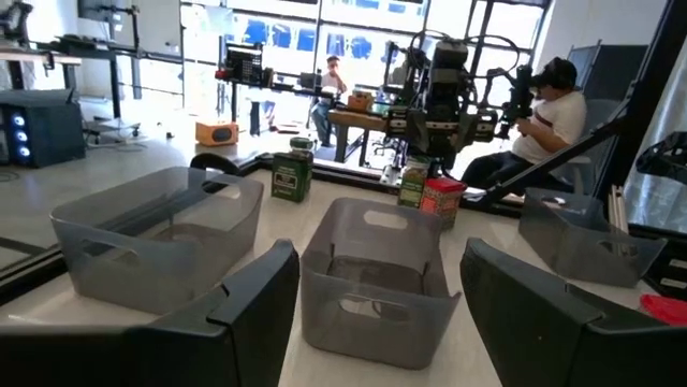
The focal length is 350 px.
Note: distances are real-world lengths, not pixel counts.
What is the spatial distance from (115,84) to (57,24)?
1.926 feet

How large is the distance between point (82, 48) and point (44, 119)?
2.191ft

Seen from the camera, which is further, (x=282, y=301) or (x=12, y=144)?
(x=12, y=144)

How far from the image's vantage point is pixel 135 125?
3.334 metres

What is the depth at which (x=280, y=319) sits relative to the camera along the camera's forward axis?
0.084 m

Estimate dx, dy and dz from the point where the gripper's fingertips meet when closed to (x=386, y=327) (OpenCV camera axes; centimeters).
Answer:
(2.5, 9.4, 19.3)

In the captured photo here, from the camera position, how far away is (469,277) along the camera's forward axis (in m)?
0.098

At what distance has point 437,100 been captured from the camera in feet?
1.825

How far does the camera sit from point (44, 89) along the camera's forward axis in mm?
2794

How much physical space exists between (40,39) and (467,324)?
3.856 m

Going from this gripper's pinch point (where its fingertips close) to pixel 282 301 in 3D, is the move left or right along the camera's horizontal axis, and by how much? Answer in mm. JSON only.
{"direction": "left", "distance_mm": 26}

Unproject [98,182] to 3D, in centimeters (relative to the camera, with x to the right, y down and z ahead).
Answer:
(-168.5, -10.0, 233.4)

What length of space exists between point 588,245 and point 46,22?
398.3cm

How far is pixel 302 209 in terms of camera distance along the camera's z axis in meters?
0.585

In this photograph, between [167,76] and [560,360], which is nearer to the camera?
[560,360]

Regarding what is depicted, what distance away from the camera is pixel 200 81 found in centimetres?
330.7

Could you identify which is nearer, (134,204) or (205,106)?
(134,204)

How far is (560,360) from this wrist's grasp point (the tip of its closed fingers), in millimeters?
56

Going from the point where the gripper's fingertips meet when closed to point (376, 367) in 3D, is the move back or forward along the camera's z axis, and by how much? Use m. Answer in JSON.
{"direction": "forward", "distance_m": 0.190}

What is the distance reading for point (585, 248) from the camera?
494mm

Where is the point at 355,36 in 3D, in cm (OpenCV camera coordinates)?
(8.1, -141.3, 304.5)

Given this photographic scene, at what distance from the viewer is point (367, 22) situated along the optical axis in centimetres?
301.1

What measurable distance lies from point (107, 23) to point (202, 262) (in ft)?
12.403

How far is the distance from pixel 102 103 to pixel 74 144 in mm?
849

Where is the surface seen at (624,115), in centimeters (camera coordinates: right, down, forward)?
(48.9, -14.3, 60.5)

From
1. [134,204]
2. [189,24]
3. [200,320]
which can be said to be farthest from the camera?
[189,24]

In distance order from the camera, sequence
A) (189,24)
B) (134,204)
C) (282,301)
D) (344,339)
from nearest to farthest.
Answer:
(282,301), (344,339), (134,204), (189,24)
